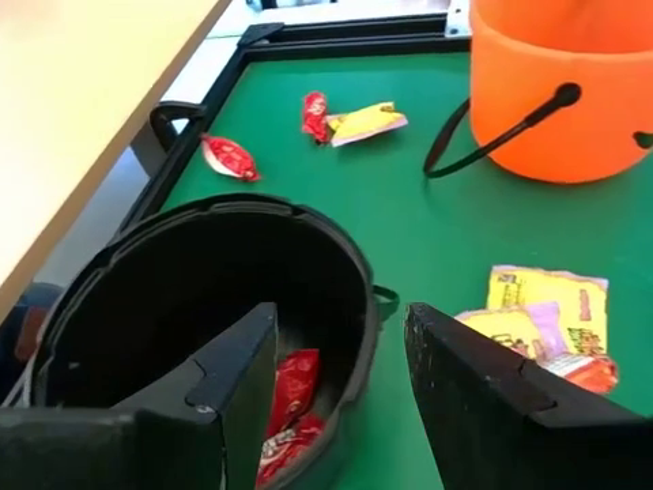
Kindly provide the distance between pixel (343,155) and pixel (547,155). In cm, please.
19.2cm
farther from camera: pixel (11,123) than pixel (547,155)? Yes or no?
Yes
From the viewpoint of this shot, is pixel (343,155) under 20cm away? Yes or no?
No
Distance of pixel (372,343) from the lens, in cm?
19.0cm
